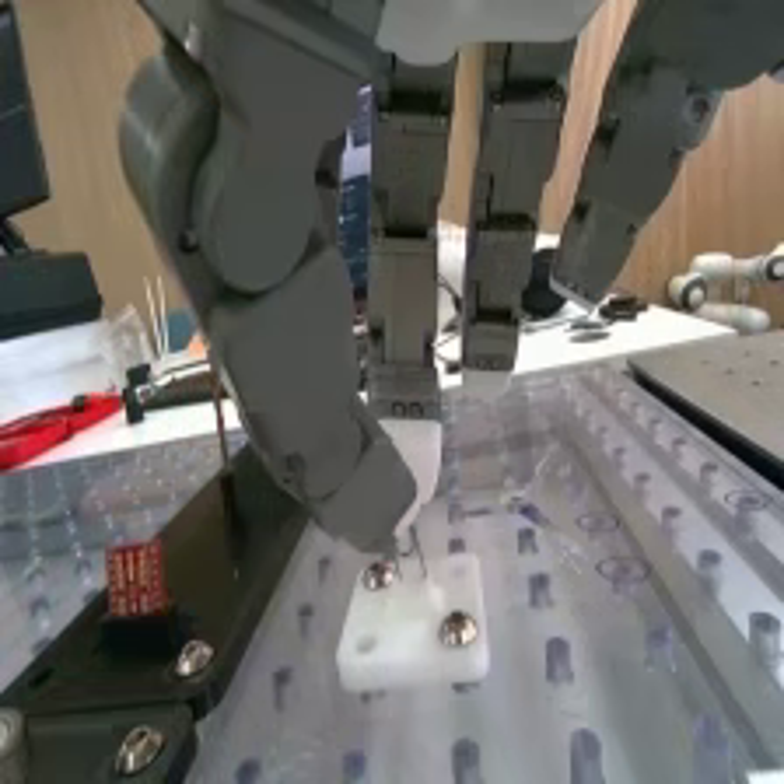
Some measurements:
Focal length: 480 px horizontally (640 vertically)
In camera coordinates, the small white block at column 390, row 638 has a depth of 12.9cm.
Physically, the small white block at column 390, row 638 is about 3.9cm in length.
